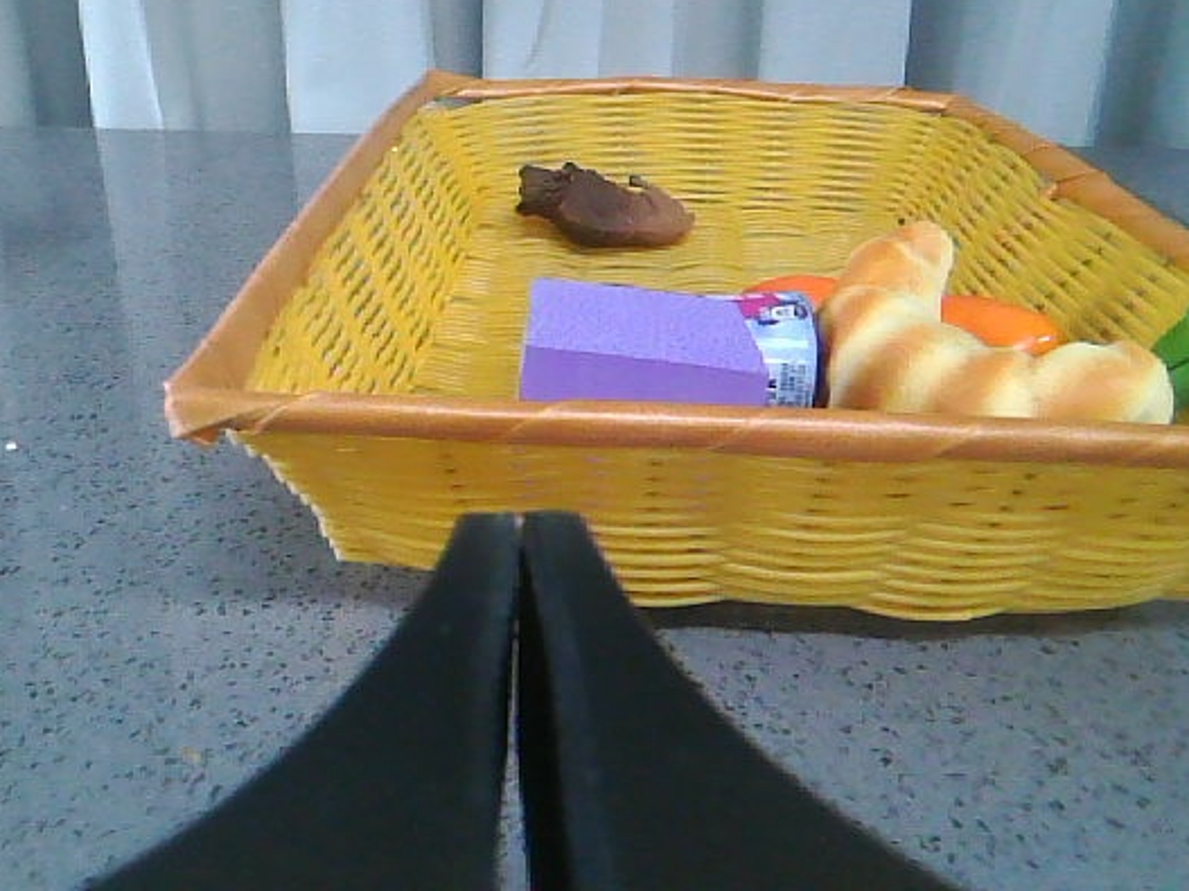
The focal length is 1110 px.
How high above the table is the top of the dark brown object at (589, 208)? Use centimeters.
4.0

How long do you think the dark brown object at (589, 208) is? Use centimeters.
8.2

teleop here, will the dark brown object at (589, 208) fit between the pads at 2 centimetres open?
Nope.

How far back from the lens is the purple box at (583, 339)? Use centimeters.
28.1

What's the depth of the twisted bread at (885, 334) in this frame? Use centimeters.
32.4

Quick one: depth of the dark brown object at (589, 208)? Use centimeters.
50.5

